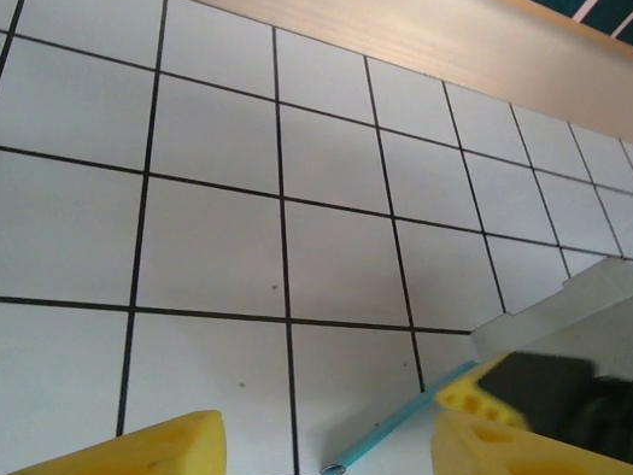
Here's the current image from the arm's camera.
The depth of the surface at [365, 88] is 47.9 centimetres.
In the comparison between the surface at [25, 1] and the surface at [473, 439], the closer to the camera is the surface at [473, 439].
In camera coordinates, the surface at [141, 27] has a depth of 39.8 centimetres.
